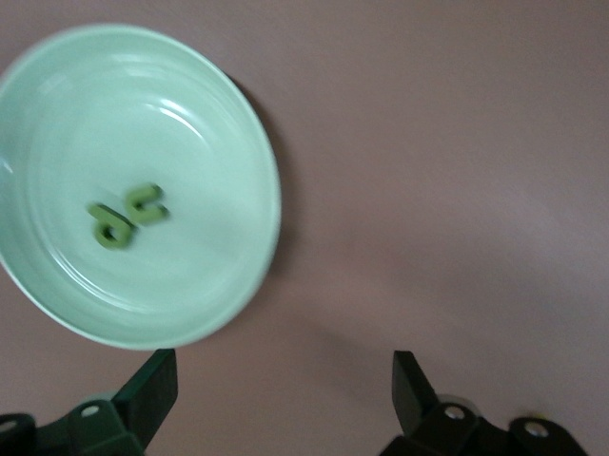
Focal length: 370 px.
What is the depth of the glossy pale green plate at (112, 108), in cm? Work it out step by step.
Physical span ≈ 19.6 cm
Edges: (140, 28), (140, 349)
Apparent span = 349 - 28 = 321 px
Depth = focal length × physical span / apparent span = 370 × 19.6 / 321 = 22.6 cm
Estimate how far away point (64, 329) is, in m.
0.28
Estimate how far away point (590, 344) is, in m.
0.24
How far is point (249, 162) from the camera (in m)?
0.23
